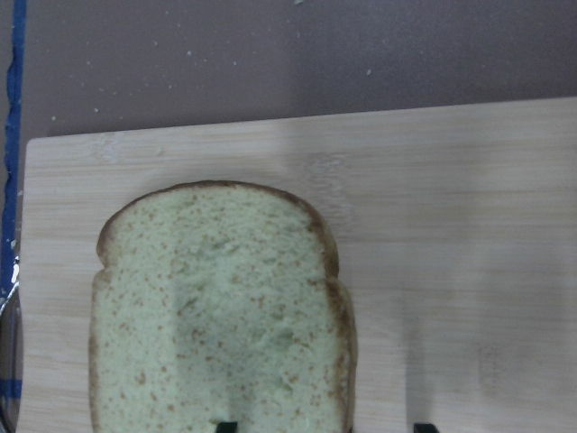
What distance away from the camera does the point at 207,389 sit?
163 millimetres

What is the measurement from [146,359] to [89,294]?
0.056m

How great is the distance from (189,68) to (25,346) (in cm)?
16.6

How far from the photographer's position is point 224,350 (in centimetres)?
16.3

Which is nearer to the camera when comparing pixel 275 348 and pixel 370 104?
pixel 275 348

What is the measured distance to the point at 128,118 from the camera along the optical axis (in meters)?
0.224

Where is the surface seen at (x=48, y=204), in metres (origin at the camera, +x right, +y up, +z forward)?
(-0.125, 0.006, 0.216)

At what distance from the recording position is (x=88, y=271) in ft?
0.677

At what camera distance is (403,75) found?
187 millimetres

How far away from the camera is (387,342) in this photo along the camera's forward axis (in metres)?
0.169

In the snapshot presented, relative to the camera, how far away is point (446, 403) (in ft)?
0.532

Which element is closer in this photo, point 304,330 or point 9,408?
point 304,330

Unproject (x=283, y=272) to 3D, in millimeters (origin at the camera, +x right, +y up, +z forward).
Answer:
(-2, -22, 161)

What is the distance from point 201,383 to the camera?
0.164 meters

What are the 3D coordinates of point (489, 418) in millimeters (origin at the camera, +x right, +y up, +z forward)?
(76, -77, 158)

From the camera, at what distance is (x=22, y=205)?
0.721 ft

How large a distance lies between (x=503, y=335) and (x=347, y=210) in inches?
3.01

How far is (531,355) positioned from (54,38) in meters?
0.288

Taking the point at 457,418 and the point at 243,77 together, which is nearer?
the point at 457,418

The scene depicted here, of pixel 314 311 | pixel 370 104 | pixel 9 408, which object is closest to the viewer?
pixel 314 311

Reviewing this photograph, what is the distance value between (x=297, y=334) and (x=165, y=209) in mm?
75

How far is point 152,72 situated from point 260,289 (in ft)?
0.445

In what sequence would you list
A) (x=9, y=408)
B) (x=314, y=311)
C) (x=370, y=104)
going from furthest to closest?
(x=9, y=408), (x=370, y=104), (x=314, y=311)
